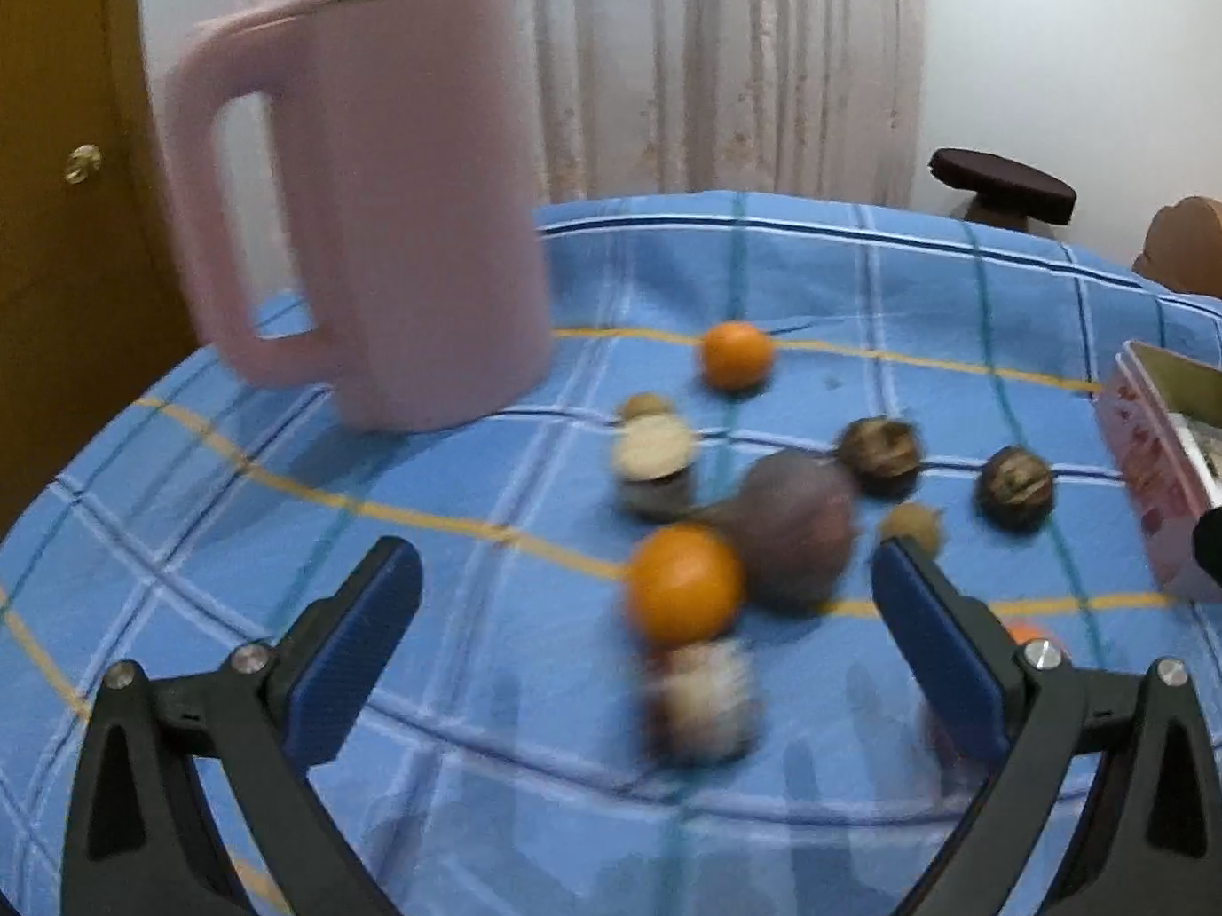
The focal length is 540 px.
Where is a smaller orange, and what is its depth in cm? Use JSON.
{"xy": [737, 354], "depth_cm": 26.0}
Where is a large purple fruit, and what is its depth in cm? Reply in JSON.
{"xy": [797, 525], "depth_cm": 15.2}
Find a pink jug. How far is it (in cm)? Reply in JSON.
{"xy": [376, 195], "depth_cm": 19.0}
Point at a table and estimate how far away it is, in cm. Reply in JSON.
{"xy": [216, 561], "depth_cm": 17.4}
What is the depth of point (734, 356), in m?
0.260
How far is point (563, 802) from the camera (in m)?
0.117
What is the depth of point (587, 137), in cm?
103.8
